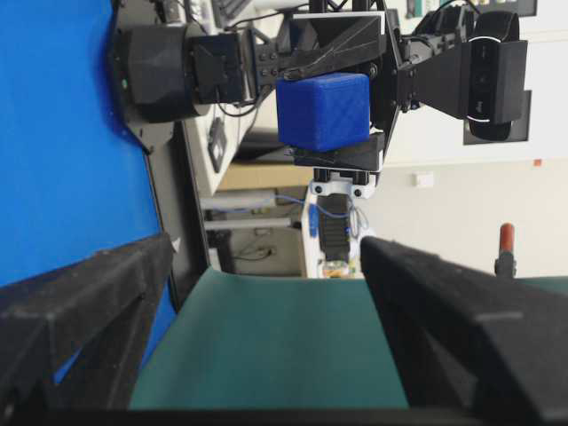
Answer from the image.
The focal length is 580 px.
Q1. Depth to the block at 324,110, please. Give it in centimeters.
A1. 32.1 centimeters

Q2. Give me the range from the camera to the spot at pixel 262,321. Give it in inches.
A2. 34.7 inches

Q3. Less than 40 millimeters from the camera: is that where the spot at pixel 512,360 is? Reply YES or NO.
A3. NO

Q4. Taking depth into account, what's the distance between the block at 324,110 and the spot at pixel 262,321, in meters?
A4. 0.602 meters

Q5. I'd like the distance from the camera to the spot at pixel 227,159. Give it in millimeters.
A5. 1340 millimeters

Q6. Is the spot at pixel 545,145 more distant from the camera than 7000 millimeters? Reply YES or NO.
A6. NO

